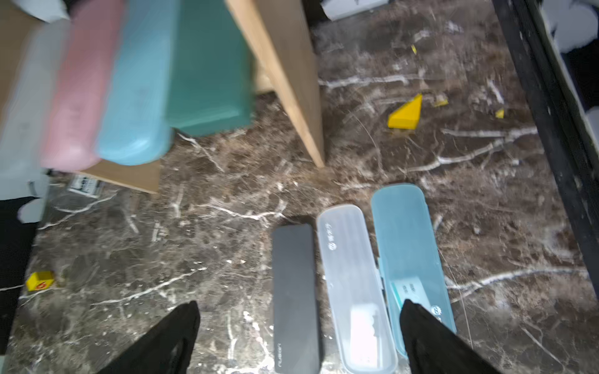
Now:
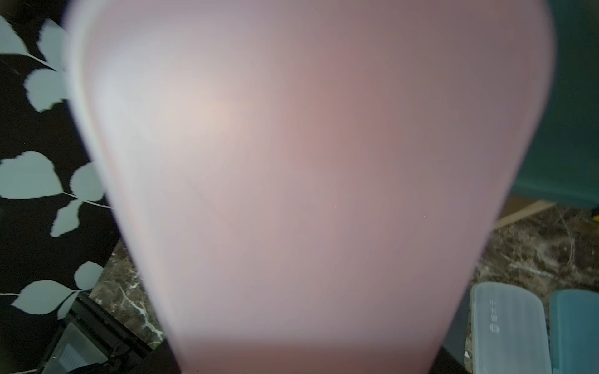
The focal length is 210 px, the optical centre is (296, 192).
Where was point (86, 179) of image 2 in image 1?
out of view
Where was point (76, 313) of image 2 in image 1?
out of view
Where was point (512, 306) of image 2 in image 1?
[342, 222]
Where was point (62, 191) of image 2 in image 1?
out of view
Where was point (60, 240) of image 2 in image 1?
out of view
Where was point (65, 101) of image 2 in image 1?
out of view
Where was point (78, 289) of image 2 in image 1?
out of view
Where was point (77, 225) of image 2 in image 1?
out of view
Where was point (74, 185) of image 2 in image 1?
out of view
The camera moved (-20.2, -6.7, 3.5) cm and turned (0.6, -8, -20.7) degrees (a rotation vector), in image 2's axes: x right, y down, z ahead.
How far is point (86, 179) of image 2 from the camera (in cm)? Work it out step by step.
In image 1: out of view, so can't triangulate
Depth by eye ≈ 51.6 cm
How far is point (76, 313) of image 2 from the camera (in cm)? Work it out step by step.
In image 1: out of view, so can't triangulate
Depth by eye ≈ 53.7 cm
